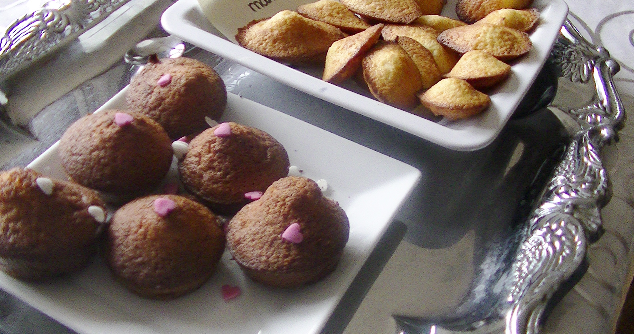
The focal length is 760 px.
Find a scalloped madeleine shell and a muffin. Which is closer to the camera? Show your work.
Scalloped madeleine shell: at (289, 38), depth ≈ 51.6 cm
Muffin: at (163, 245), depth ≈ 38.4 cm
Comparison: 38.4 < 51.6
Answer: muffin
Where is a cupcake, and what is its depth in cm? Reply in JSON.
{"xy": [288, 234], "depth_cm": 38.7}
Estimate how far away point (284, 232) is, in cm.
38.9
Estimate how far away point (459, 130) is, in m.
0.460
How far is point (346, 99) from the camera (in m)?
0.474
